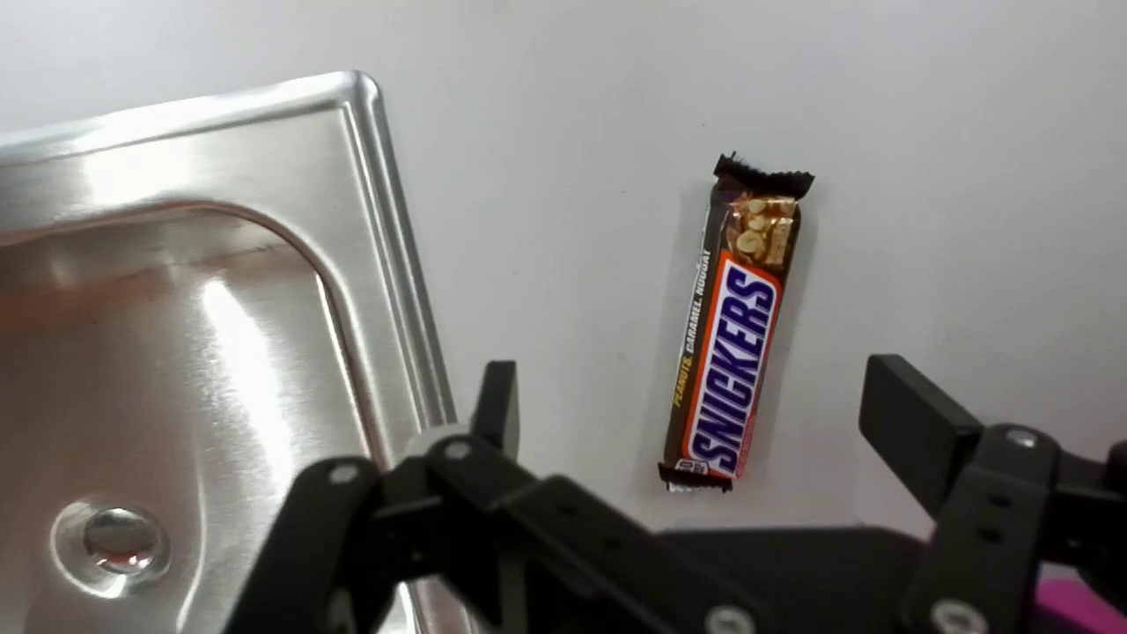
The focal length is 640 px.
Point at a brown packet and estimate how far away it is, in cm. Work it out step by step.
Location: (753, 223)
Endpoints: (688, 488), (764, 172)
Span in the image = sqrt((764 - 688)^2 + (488 - 172)^2) = 325 px
Physical span: about 11.9 cm
Depth = focal length * physical span / span in the image = 640 * 11.9 / 325 = 23.4 cm
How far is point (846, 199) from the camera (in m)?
0.241
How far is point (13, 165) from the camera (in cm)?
22.3
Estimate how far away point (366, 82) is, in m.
0.223
